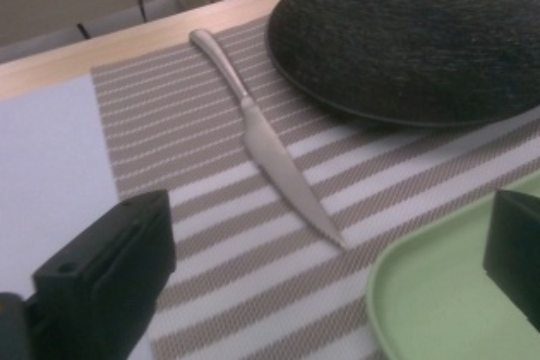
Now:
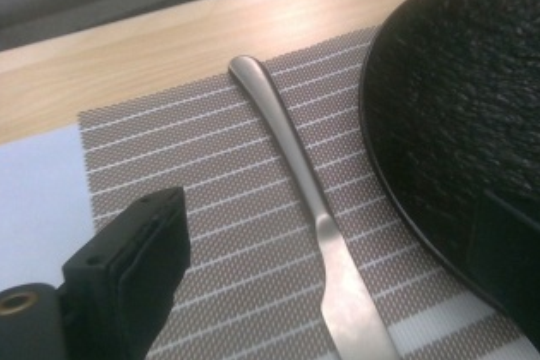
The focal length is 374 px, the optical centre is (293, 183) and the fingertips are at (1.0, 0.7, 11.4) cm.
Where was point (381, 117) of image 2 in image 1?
[279, 40]
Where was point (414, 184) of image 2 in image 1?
[297, 68]
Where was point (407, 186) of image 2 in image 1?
[292, 68]
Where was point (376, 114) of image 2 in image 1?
[276, 39]
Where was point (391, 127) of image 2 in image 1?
[285, 44]
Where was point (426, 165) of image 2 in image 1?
[307, 62]
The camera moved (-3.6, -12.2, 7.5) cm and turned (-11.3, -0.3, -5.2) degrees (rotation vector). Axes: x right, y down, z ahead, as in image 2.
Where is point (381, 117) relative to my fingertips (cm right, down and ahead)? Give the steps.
Match in image 1: (279, 40)
Lens distortion: small
With the camera's turn undone = (279, 40) rotated by (11.3, 0.3, 5.2) degrees = (298, -53)
Shift in y = -53 - 117 = -170 px
Pixels from centre = -53 - 183 = -236 px
Depth = (focal length · move down - pixels from centre · move ahead) / shift = (374 · (-12.2) - (-236) · 7.5) / (-170) = (-4562.8 - (-1770)) / (-170) = -2792.8 / (-170) = 16.4 cm
Right of the camera = (x - centre x) · depth / focal length = (381 - 293) · 16.4 / 374 = 3.9 cm
Down from the camera = (y - centre y) · depth / focal length = (117 - 183) · 16.4 / 374 = -2.9 cm
Offset = (right, down, depth) - fingertips = (3.9, -2.9, 16.4) - (1.0, 0.7, 11.4) = (2.9, -3.6, 5.0) cm
Between the fingers? no
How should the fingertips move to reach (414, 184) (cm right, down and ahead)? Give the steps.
Match in image 1: (297, 68)
Lens distortion: small
With the camera's turn undone = (297, 68) rotated by (11.3, 0.3, 5.2) degrees = (314, -18)
Shift in y = -18 - 184 = -202 px
Pixels from centre = -18 - 183 = -201 px
Depth = (focal length · move down - pixels from centre · move ahead) / shift = (374 · (-12.2) - (-201) · 7.5) / (-202) = (-4562.8 - (-1507.5)) / (-202) = -3055.3 / (-202) = 15.1 cm
Right of the camera = (x - centre x) · depth / focal length = (414 - 293) · 15.1 / 374 = 4.9 cm
Down from the camera = (y - centre y) · depth / focal length = (184 - 183) · 15.1 / 374 = 0.0 cm
Offset = (right, down, depth) - fingertips = (4.9, 0.0, 15.1) - (1.0, 0.7, 11.4) = (3.9, -0.7, 3.7) cm
Between the fingers? no
